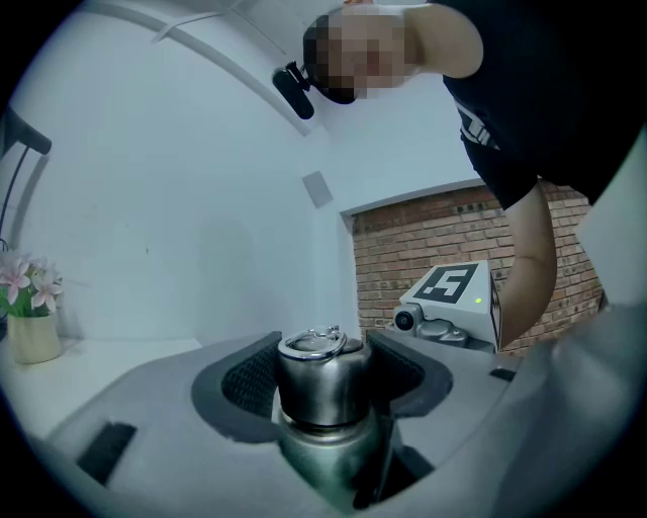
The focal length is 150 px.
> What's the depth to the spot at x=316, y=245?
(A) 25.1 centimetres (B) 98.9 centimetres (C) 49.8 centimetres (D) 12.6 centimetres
B
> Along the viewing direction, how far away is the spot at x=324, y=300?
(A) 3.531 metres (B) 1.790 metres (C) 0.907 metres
C
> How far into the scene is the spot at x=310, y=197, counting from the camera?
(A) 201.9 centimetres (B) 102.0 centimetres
B
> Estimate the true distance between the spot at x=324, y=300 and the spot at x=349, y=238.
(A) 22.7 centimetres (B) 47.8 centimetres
B
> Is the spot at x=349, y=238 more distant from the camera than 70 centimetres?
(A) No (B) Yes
B
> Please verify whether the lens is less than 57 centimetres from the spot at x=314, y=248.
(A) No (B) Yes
A
